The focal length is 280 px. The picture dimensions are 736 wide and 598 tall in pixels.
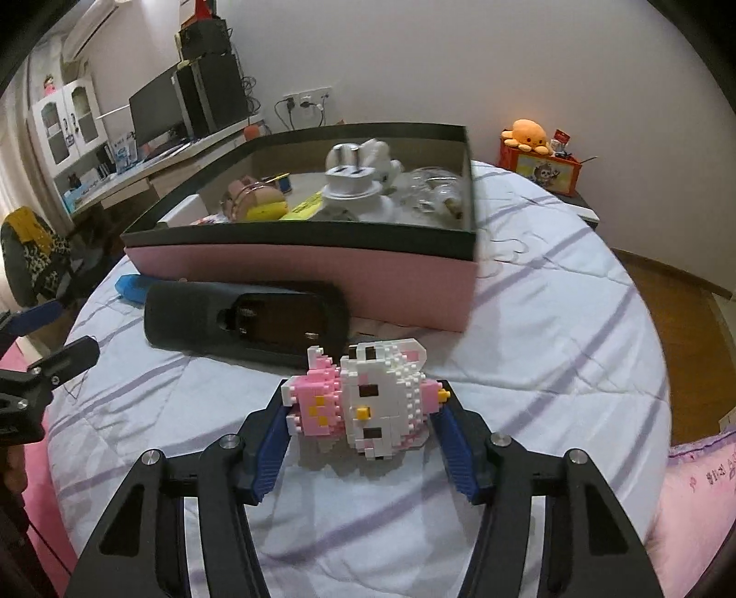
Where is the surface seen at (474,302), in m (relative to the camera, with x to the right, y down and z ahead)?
(0.064, -0.007, 0.152)

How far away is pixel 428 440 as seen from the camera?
0.10 m

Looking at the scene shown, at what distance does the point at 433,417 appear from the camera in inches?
4.17

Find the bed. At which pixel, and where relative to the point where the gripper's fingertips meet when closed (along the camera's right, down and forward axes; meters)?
(552, 345), offset (0.099, -0.021, -0.004)

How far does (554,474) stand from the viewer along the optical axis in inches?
2.25

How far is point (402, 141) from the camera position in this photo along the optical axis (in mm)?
270

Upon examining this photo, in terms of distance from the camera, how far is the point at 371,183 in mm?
157

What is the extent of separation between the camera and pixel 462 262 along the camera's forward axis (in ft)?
0.36

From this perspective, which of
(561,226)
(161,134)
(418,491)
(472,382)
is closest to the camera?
(418,491)

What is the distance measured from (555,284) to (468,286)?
8.7 cm

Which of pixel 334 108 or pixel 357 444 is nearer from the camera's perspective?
pixel 357 444

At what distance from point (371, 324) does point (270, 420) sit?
0.08 m

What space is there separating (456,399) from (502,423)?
0.100 ft

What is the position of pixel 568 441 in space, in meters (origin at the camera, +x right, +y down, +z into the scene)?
(0.090, 0.055, 0.091)

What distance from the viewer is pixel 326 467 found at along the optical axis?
103 millimetres

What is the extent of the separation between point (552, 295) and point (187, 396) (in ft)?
0.73

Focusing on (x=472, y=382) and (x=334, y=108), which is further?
(x=334, y=108)

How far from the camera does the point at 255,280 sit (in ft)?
0.51
